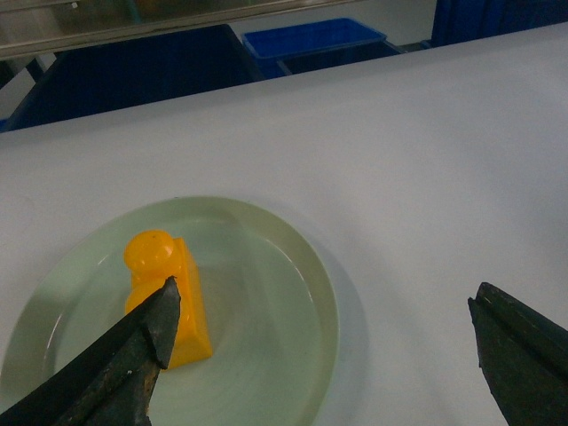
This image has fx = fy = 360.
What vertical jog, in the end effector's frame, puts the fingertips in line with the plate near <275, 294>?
down by 3.4 inches
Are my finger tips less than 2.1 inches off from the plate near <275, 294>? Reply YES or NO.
NO
